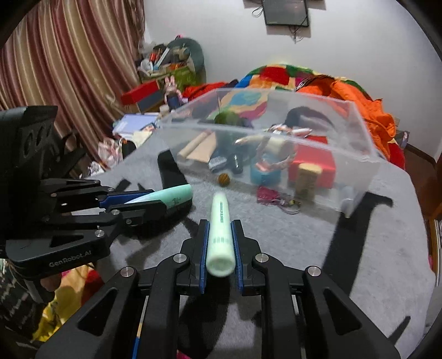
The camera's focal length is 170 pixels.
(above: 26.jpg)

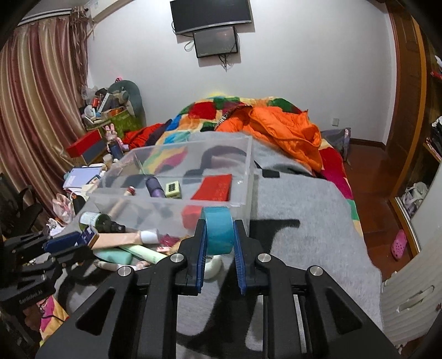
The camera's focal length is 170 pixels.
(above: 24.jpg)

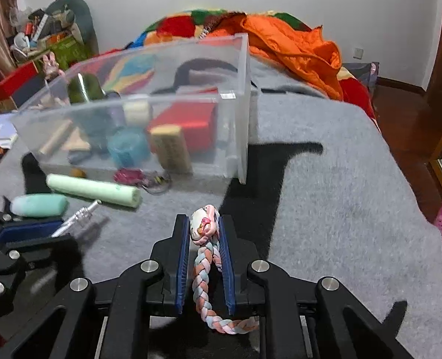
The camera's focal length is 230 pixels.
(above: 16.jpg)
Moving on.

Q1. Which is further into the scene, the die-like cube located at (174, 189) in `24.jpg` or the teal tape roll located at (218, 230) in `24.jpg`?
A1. die-like cube

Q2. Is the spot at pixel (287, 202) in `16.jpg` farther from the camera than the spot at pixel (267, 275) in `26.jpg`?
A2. yep

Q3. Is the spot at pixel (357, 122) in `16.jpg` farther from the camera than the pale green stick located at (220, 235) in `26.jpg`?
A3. yep

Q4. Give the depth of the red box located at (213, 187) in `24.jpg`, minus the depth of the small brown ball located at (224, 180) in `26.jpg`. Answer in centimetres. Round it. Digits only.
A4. 8

